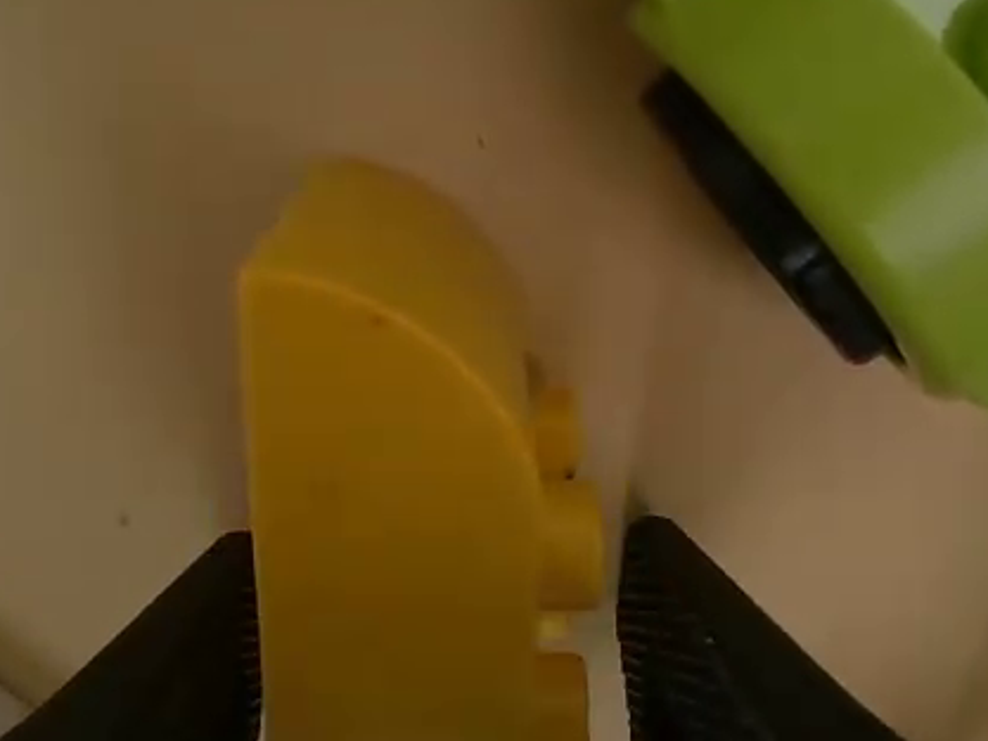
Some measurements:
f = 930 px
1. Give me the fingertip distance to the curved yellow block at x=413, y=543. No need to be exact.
My estimate: 0.04 m.
